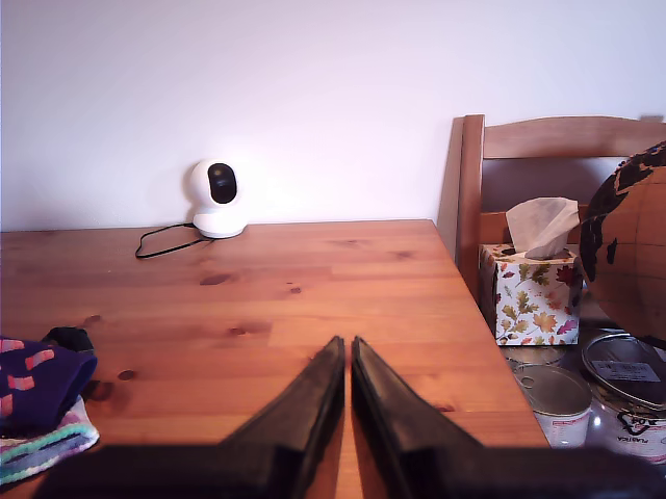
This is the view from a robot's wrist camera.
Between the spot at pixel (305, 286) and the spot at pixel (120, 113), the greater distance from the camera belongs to the spot at pixel (120, 113).
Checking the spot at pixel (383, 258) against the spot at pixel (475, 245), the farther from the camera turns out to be the spot at pixel (475, 245).
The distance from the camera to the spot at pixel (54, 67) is 28 inches.
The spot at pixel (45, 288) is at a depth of 23 inches.
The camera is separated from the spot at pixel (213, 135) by 29 inches.
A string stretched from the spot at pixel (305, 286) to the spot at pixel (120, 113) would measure 17 inches.
